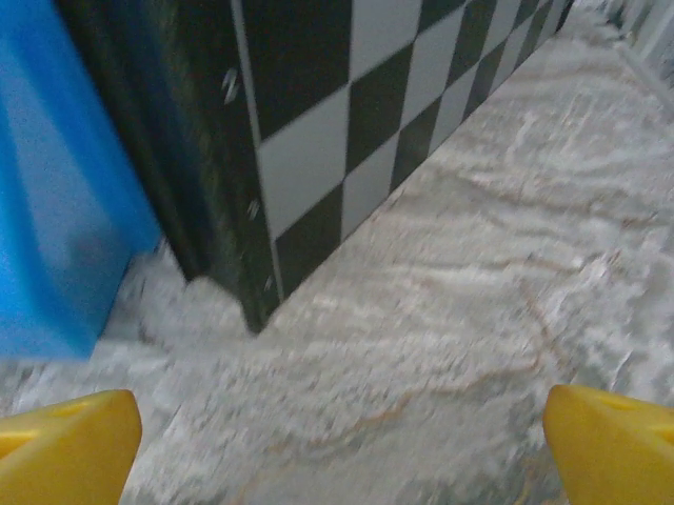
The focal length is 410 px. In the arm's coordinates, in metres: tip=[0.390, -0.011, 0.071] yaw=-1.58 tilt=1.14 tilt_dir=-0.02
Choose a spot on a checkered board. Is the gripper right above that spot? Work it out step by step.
Checkered board: at (359, 84)
Spot straight below the gripper: (338, 465)
Error right in the image ≈ 0.006 m
Error up in the image ≈ 0.095 m
Image right, in the arm's axes = (cos(yaw), sin(yaw)) = (cos(-1.58), sin(-1.58)) = (-0.009, -1.000)
Image up, in the arm's axes = (-sin(yaw), cos(yaw)) = (1.000, -0.009)
Move = error right × image right + error up × image up = 0.006 × (-0.009, -1.000) + 0.095 × (1.000, -0.009) = (0.095, -0.007) m
New position = tip + move = (0.390, -0.011) + (0.095, -0.007) = (0.485, -0.018) m
Length of the move = √(0.095² + (-0.007)²) = 0.095 m
Lined up (within 0.02 m)? 0.095 ≥ 0.02, so no
